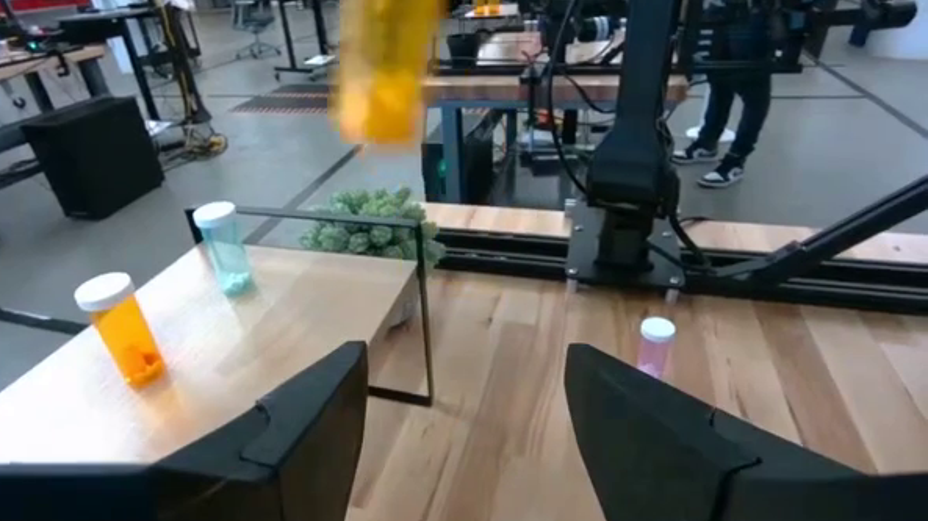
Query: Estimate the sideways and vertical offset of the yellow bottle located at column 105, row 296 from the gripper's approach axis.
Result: Left by 179 mm, down by 42 mm
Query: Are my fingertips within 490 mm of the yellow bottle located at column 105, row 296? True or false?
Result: True
